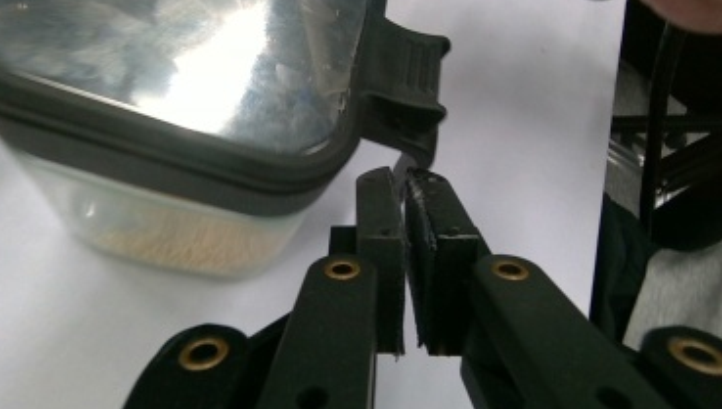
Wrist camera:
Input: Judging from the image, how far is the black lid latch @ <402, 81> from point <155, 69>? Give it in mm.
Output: About 51 millimeters
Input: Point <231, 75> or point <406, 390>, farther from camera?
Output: Point <406, 390>
